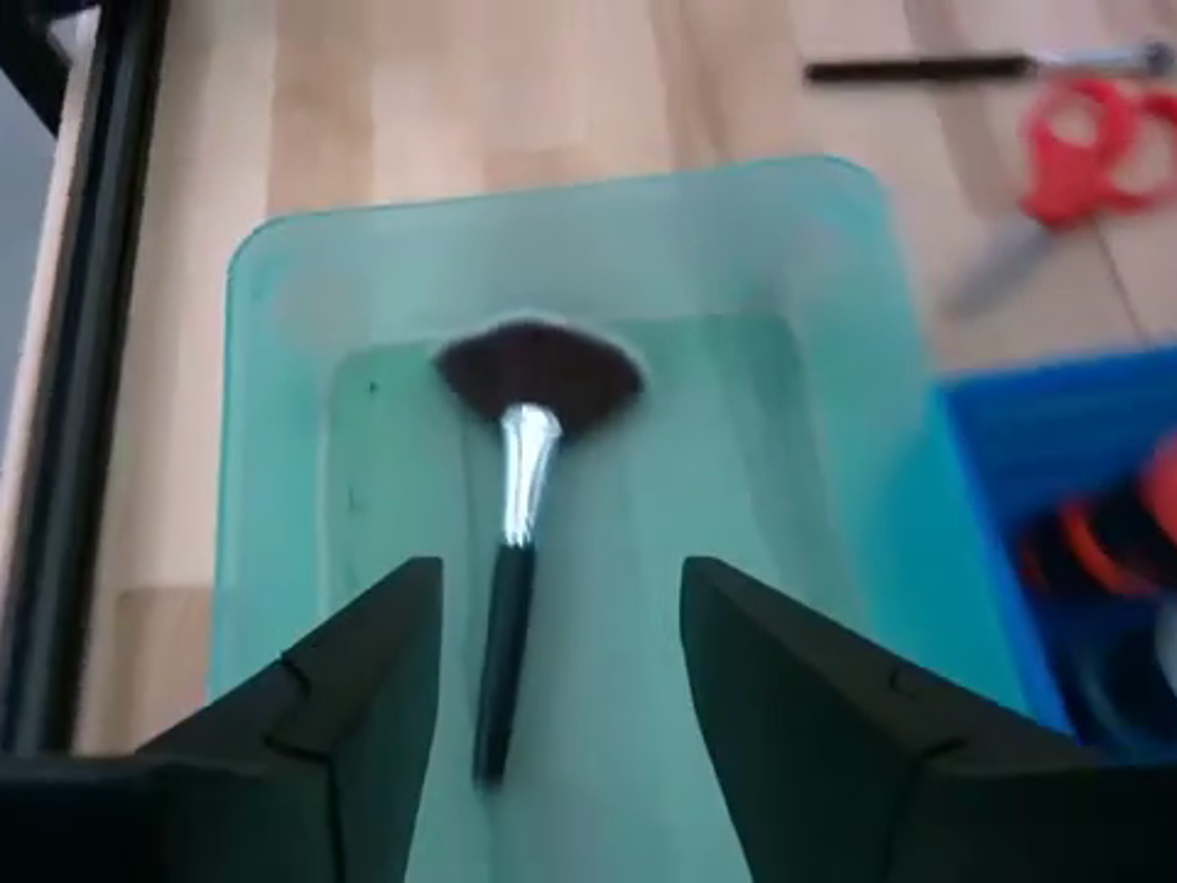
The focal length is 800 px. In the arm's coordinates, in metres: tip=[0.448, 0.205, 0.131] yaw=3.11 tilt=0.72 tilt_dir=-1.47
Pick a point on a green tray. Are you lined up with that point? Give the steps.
Green tray: at (832, 442)
Spot straight below the gripper: (585, 678)
Offset right in the image ≈ 0.084 m
Offset up in the image ≈ 0.075 m
Image right, in the arm's axes = (cos(yaw), sin(yaw)) = (cos(3.11), sin(3.11)) = (-1.000, 0.032)
Image up, in the arm's axes = (-sin(yaw), cos(yaw)) = (-0.032, -1.000)
Move = offset right × image right + offset up × image up = 0.084 × (-1.000, 0.032) + 0.075 × (-0.032, -1.000) = (-0.086, -0.072) m
Goal = tip + move = (0.448, 0.205) + (-0.086, -0.072) = (0.362, 0.133) m
Length of the move = √((-0.086)² + (-0.072)²) = 0.112 m
Lined up (within 0.02 m)? 0.112 ≥ 0.02, so no
